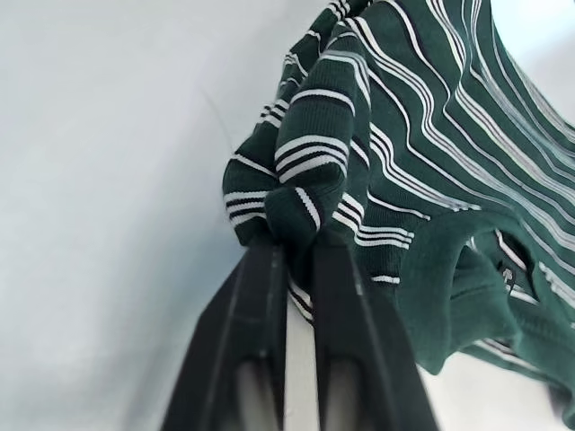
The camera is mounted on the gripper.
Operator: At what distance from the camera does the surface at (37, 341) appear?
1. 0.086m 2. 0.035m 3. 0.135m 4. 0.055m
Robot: 1
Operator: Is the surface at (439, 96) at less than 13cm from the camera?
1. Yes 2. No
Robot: 2
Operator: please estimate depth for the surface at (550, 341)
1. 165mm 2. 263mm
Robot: 1
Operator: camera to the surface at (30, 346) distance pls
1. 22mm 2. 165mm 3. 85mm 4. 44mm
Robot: 3
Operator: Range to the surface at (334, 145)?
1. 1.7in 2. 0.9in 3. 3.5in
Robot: 3
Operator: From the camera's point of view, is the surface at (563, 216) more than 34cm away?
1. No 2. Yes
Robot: 1
